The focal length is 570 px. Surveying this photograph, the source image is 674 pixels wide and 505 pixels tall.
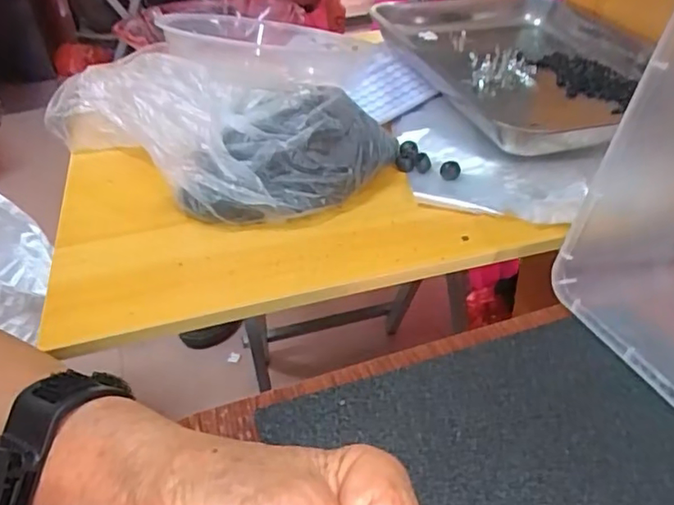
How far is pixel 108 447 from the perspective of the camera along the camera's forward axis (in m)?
0.20

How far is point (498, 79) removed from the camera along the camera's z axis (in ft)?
1.98

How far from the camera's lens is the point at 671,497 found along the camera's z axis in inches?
10.40

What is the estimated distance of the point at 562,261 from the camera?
0.37m

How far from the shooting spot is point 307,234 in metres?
0.45

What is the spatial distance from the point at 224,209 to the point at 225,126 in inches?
3.86

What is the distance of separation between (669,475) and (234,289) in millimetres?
276

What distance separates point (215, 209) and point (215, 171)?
3.1 centimetres

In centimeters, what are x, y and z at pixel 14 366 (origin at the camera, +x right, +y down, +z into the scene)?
(-15.4, 5.4, 26.9)

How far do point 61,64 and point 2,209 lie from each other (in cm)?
217.7

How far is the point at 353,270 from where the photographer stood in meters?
0.41

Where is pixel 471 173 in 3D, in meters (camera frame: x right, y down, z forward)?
(0.120, -0.071, 0.504)

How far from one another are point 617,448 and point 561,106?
0.39 metres

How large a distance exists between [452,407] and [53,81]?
2380 millimetres

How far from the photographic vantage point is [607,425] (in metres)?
0.30

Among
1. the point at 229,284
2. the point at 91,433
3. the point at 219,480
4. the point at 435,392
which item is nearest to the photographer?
the point at 219,480

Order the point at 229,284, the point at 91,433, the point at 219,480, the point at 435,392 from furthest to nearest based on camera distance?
the point at 229,284, the point at 435,392, the point at 91,433, the point at 219,480

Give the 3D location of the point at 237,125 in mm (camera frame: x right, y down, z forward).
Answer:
(-88, -113, 501)

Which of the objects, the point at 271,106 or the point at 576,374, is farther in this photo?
the point at 271,106

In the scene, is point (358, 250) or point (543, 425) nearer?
point (543, 425)

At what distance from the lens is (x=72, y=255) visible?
44.0 cm

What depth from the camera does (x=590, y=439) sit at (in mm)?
290

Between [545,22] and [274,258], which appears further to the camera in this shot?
[545,22]
